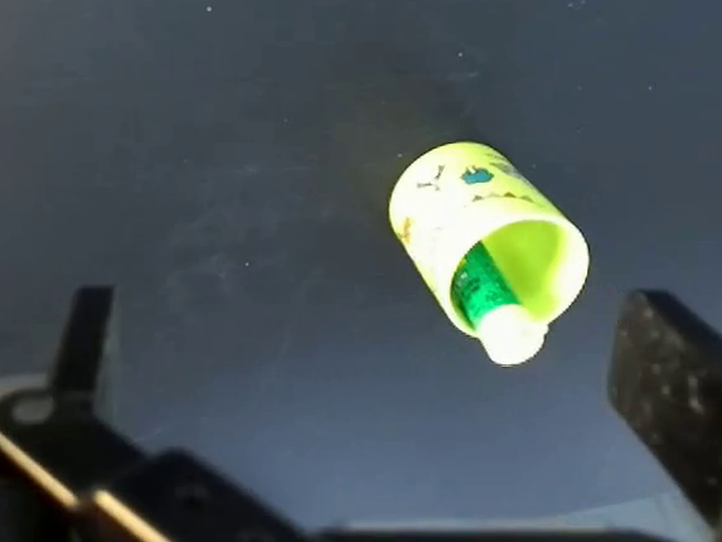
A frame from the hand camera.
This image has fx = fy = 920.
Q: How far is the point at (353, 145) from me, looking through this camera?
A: 22.9 inches.
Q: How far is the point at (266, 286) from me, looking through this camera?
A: 24.4 inches.
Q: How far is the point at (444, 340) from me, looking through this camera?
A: 27.4 inches.
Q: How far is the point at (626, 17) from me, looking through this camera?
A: 23.4 inches.
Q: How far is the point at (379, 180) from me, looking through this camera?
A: 23.7 inches.
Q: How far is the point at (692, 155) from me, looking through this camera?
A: 26.4 inches.
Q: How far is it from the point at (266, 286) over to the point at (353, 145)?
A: 4.5 inches.
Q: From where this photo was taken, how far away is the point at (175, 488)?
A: 3.7 inches.
